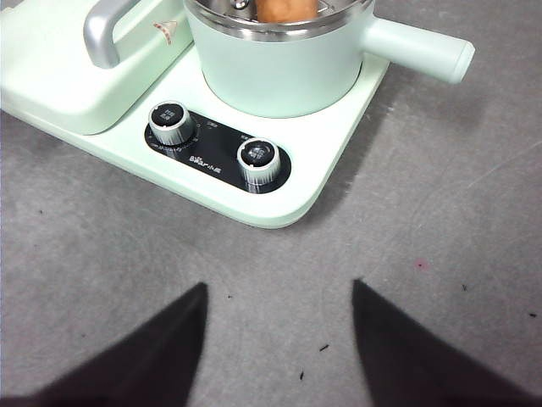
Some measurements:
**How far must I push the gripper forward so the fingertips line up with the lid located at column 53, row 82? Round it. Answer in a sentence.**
Along where the gripper points, the separation between its tips and the lid located at column 53, row 82 is 0.23 m.

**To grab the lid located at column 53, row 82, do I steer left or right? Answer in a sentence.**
To bring the tool in line with the lid located at column 53, row 82, nudge it left.

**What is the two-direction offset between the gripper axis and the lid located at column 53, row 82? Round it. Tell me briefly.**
You'd move 0.19 m to the left and 0.05 m up.

